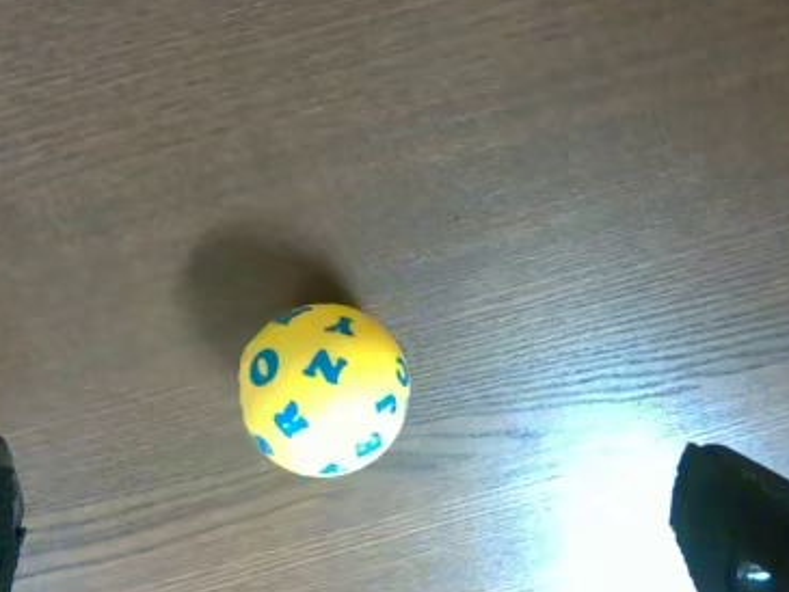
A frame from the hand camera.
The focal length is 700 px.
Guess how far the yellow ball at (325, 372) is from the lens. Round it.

0.25 m

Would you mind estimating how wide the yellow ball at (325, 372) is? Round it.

0.06 m

